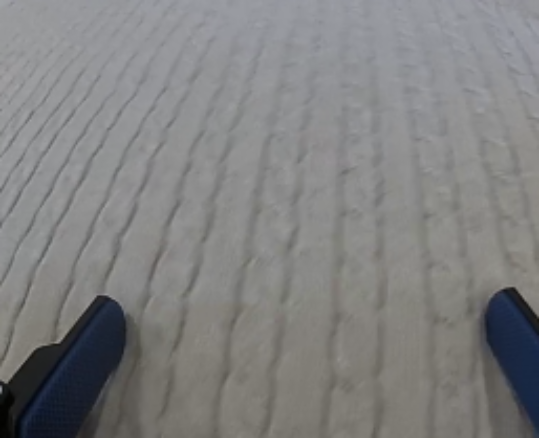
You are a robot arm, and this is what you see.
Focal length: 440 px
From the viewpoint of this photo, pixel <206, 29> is 23 cm away.
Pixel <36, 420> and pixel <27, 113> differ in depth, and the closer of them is pixel <36, 420>.
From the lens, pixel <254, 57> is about 20 cm away.
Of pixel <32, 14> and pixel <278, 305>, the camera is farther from pixel <32, 14>.
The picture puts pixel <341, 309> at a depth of 12 cm.
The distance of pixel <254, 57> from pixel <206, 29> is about 5 cm.
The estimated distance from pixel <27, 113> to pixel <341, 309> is 18 cm.
